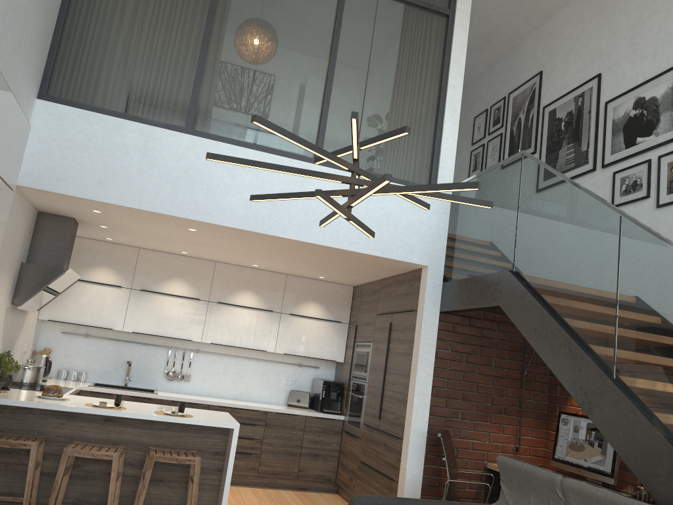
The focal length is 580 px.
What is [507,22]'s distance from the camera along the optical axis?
6841 millimetres

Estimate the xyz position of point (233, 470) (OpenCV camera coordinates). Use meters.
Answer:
(-1.11, 2.35, 6.29)

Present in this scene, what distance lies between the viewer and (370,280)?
261 inches

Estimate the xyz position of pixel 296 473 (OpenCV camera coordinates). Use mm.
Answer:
(-442, 2457, 6476)

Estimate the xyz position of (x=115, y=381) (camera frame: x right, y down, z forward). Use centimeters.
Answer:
(-251, 146, 660)

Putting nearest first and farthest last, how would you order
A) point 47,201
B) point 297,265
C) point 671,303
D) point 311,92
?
point 671,303 < point 47,201 < point 311,92 < point 297,265

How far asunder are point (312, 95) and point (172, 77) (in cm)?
122

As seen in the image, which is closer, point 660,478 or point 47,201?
point 660,478

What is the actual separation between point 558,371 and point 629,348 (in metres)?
0.53

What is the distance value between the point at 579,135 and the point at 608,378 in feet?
10.7

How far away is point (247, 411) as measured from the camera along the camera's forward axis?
642cm

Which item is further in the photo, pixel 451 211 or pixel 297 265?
pixel 297 265

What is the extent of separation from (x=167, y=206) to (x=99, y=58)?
1337 millimetres

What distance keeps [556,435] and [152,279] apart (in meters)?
4.45

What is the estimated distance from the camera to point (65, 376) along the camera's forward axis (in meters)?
6.35

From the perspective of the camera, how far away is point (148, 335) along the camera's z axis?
677 cm

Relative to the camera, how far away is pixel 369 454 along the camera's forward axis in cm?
580

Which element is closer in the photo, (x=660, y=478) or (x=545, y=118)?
(x=660, y=478)

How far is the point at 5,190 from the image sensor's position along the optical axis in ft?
9.87

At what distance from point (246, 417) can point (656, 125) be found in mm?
4885

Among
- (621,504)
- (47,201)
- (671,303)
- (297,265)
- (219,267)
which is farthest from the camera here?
(219,267)

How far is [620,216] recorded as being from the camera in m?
3.40

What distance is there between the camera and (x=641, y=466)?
9.47ft
